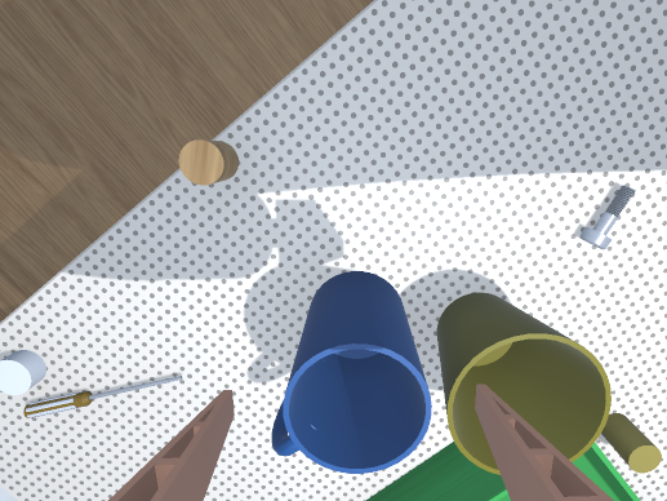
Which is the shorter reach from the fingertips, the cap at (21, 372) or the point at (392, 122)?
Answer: The point at (392, 122) — that one's closer.
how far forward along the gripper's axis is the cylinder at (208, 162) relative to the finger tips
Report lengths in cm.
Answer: It's 13.1 cm.
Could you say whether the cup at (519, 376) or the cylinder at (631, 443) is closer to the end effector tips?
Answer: The cup — that one's closer.
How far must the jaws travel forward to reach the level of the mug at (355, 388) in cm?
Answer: 12.1 cm ahead.
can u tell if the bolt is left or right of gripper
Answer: I'm going with right.
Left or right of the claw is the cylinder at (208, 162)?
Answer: Looks like left.
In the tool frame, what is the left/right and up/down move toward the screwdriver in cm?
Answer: Roughly 21.6 cm to the left and 10.5 cm down.
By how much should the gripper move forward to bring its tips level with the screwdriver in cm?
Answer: The screwdriver: 15.6 cm.
